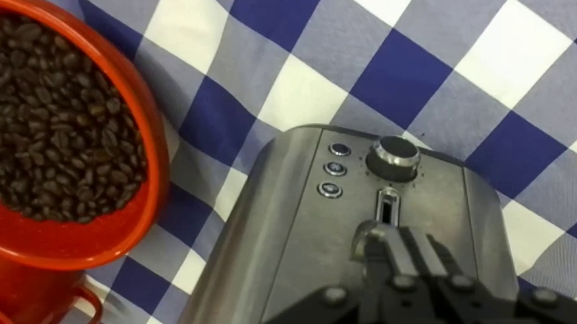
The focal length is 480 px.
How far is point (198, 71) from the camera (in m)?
0.292
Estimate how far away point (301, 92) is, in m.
0.288
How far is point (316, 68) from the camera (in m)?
0.279
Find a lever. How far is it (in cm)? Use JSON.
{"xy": [388, 206], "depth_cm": 23.0}
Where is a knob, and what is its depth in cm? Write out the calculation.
Pixel: (394, 160)
Edge pixels: (369, 152), (418, 164)
Size in the image = √((418 − 369)² + (164 − 152)²) = 50 px
True size ≈ 2.5 cm
Depth = focal length × true size ÷ size in the image = 480 × 2.5 ÷ 50 = 24.0 cm
